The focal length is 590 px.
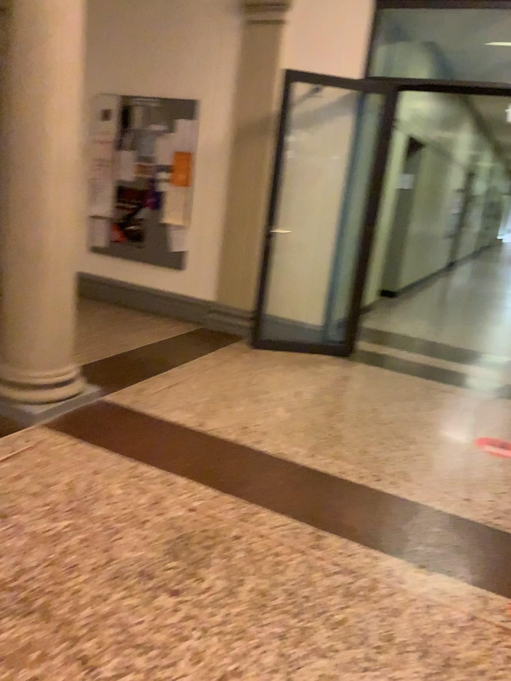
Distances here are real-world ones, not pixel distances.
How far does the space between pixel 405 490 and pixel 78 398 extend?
1945 millimetres

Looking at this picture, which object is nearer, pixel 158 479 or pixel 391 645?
pixel 391 645

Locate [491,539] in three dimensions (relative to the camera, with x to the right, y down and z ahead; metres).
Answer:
(1.05, 0.89, 2.65)

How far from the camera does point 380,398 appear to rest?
4307mm

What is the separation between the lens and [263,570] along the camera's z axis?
7.34 feet

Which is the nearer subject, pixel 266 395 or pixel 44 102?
pixel 44 102

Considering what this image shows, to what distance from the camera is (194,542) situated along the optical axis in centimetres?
235

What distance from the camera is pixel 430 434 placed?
377 centimetres

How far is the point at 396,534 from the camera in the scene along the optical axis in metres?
2.60

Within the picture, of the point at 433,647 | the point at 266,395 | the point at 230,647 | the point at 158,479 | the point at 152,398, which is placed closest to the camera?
the point at 230,647

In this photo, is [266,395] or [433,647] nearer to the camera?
[433,647]

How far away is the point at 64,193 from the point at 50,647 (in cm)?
221

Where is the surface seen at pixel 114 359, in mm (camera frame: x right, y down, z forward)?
(-1054, 144, 4405)

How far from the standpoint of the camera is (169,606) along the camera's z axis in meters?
1.98

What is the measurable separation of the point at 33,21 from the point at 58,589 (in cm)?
259

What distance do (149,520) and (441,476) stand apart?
1.63m

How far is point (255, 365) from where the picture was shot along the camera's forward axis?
469 cm

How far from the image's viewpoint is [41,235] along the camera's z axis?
3.11 meters

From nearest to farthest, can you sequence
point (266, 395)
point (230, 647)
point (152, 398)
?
point (230, 647) < point (152, 398) < point (266, 395)

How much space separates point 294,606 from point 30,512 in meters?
1.12

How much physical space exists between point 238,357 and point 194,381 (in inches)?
30.0

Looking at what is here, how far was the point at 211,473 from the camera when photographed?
293 cm

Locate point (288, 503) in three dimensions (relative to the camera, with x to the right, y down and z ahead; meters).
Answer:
(0.15, 0.75, 2.73)
